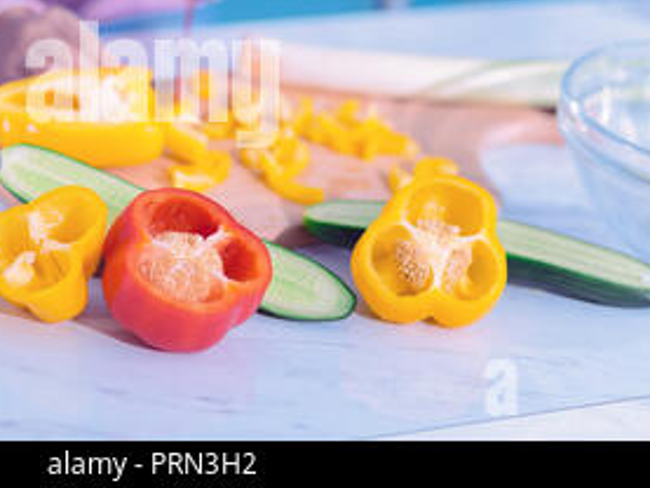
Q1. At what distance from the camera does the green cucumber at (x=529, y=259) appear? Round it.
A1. Around 96 cm.

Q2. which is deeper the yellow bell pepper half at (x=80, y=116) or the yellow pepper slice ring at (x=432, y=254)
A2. The yellow bell pepper half.

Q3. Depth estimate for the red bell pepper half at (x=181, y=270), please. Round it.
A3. Around 88 cm.

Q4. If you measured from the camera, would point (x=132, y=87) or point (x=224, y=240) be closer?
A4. Point (x=224, y=240).

